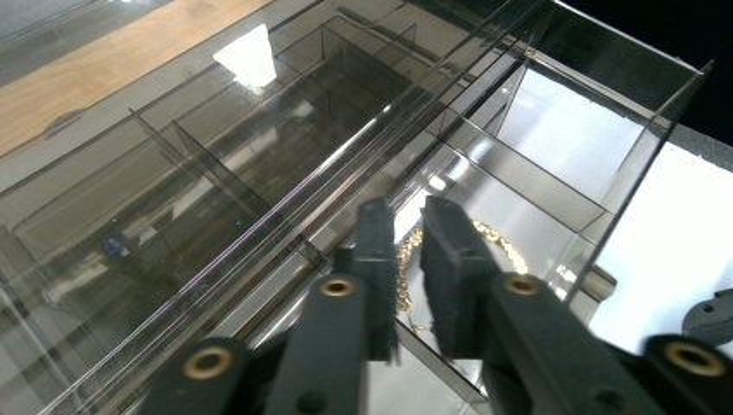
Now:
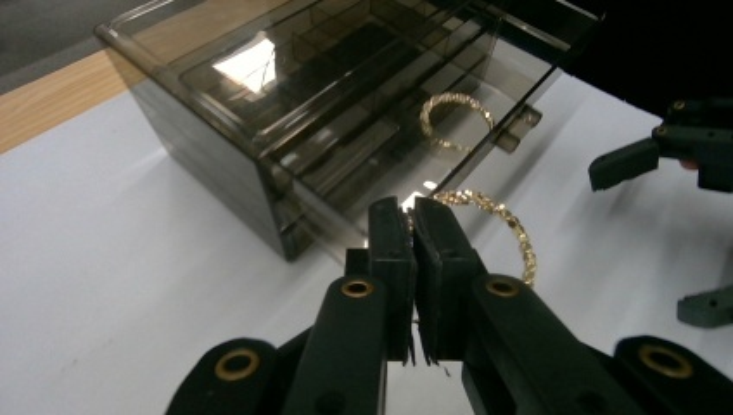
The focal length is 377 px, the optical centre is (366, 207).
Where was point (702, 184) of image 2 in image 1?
out of view
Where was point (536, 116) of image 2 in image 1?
[607, 284]
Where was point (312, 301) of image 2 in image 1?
out of view
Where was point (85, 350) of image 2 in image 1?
out of view
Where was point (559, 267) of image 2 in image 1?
out of view
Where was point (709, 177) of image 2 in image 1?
out of view
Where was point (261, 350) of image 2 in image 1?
on the gripper
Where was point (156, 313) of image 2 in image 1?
out of view
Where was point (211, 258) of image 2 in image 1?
out of view
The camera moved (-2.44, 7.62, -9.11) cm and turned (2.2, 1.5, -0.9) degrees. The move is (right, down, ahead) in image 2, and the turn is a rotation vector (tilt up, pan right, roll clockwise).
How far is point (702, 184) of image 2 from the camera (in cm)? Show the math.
Same point in image 1: out of view, so can't triangulate
Depth: about 22.6 cm
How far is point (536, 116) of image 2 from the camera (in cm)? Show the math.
Same point in image 1: (607, 284)
Lens distortion: small
Without the rotation = (607, 284) rotated by (-2.2, -1.5, 0.9) degrees = (594, 302)
Shift in y = 302 - 116 = 186 px
Pixels from centre = 302 - 207 = 95 px
Depth = (focal length * move down - pixels from centre * move ahead) / shift = (377 * 7.62 - 95 * (-9.11)) / 186 = (2872.74 - (-865.45)) / 186 = 3738.19 / 186 = 20.1 cm
